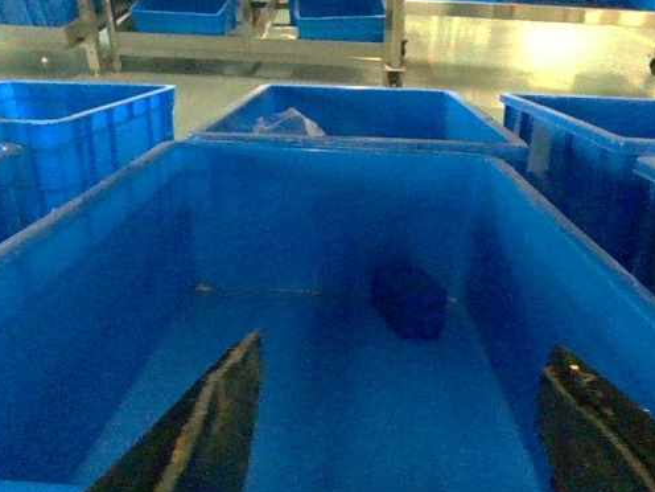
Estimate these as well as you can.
Guess how far pixel (x=415, y=261) is from the lens. Reply in plain English. The estimated depth of pixel (x=415, y=261) from the camera is 55 cm.
20 cm — is pixel (x=577, y=233) closer than that to the camera? True or false? false
is pixel (x=452, y=270) more distant from the lens than pixel (x=152, y=181)
True or false? true
I'd like the distance from the camera to pixel (x=8, y=167). Reply in plain English. The image puts pixel (x=8, y=167) at a depth of 48 cm.
Which of these two is further from the camera: pixel (x=487, y=345), pixel (x=137, y=482)? Reply in plain English. Of pixel (x=487, y=345) and pixel (x=137, y=482), the more remote from the camera is pixel (x=487, y=345).
distance from pixel (x=487, y=345) to pixel (x=152, y=181)? Reply in plain English. The distance separating pixel (x=487, y=345) and pixel (x=152, y=181) is roughly 32 cm.
